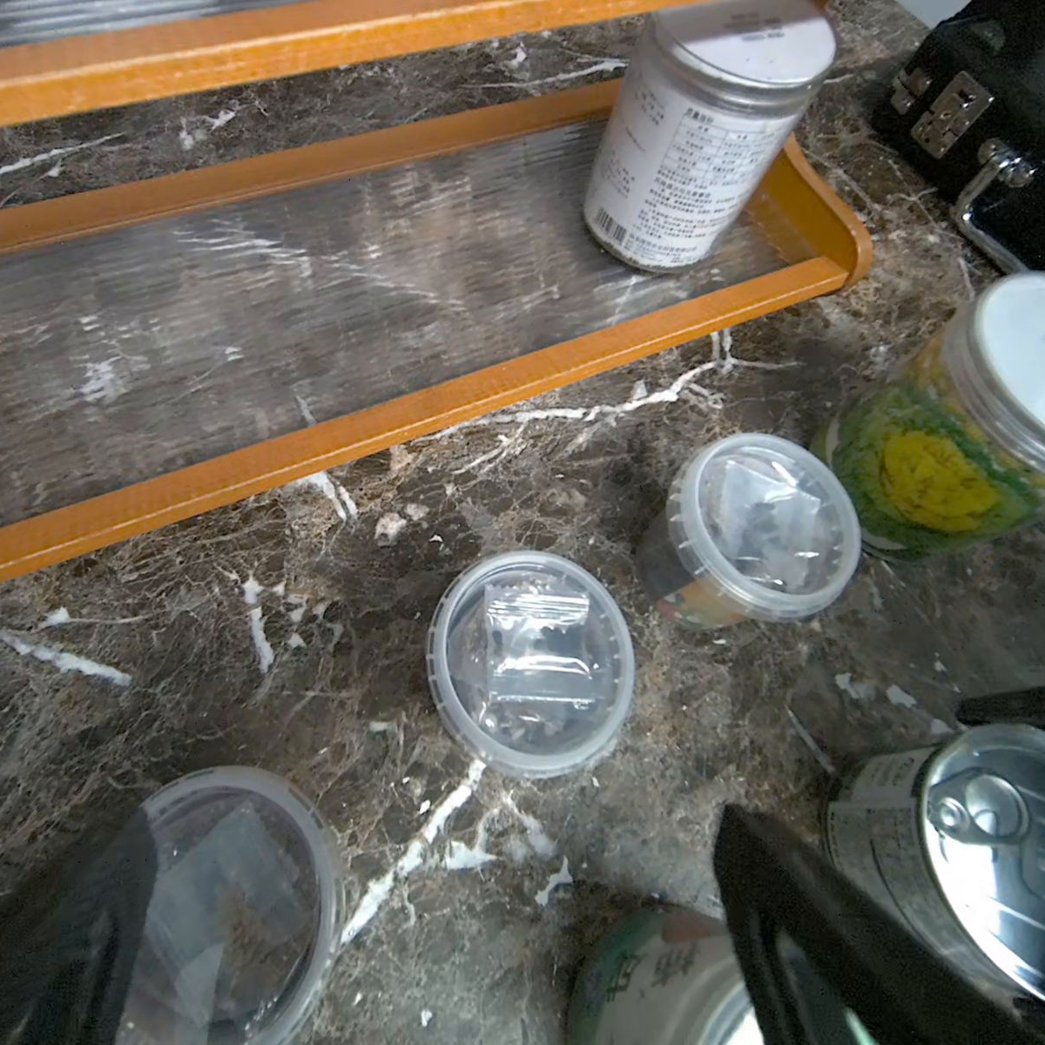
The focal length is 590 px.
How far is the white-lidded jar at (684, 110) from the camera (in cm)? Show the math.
Actual span ≈ 7.5 cm
Edges: (626, 75), (771, 163)
Span in pixels = √((771 - 626)² + (163 - 75)²) = 170 px
Distance = focal length × actual span / span in pixels = 590 × 7.5 / 170 = 26.0 cm
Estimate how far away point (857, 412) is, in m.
0.280
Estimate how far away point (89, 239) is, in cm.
32.2
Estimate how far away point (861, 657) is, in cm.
27.1
